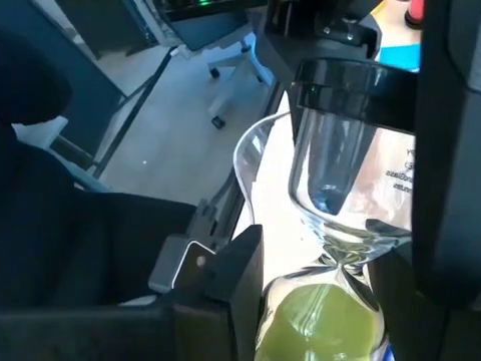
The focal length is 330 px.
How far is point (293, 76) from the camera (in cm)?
12.7
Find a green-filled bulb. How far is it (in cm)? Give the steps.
Position in the image: (325, 327)
Opposite edges: (272, 322), (377, 322)
Apparent size = 377 - 272 = 105 px
Actual size ~ 2.7 cm
Distance = focal length * actual size / apparent size = 330 * 2.7 / 105 = 8.5 cm
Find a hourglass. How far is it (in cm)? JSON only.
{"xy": [351, 171], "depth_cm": 7.3}
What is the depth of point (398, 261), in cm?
7.9
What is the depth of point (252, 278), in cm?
7.7
